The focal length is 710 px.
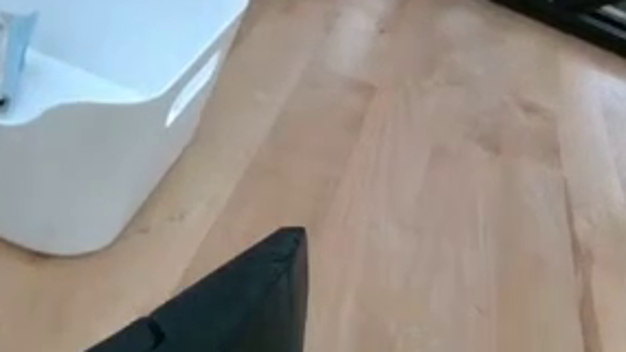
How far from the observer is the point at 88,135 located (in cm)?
24.9

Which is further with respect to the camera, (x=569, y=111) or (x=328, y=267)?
(x=569, y=111)

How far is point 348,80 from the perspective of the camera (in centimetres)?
48.1

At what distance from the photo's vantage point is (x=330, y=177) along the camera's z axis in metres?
0.388

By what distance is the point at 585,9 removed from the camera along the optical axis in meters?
0.702

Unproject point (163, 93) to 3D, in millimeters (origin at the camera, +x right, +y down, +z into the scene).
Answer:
(-51, -29, 256)

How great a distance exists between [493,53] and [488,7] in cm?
11.5

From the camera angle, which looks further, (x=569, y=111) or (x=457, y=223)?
(x=569, y=111)

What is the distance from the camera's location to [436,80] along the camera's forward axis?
52.3cm

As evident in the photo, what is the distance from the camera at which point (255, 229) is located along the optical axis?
0.338m

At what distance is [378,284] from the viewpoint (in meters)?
0.334

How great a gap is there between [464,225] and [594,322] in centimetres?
8.4

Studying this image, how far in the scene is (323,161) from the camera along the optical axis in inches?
15.64

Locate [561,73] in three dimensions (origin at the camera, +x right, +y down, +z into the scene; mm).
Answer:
(223, -91, 612)

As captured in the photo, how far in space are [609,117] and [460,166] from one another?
0.689ft

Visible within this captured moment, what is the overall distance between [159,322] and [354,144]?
1.139 ft

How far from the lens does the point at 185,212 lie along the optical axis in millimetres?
333

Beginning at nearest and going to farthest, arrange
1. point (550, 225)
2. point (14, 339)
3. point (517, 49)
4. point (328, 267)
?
1. point (14, 339)
2. point (328, 267)
3. point (550, 225)
4. point (517, 49)

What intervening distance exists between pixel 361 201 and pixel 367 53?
0.178 meters

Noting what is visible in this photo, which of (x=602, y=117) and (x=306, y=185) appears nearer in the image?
(x=306, y=185)

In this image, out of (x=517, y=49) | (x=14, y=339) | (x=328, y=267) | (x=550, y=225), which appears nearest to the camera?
(x=14, y=339)

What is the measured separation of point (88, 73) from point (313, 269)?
162 mm

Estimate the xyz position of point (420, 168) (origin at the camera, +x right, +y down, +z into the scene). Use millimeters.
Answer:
(65, -5, 421)
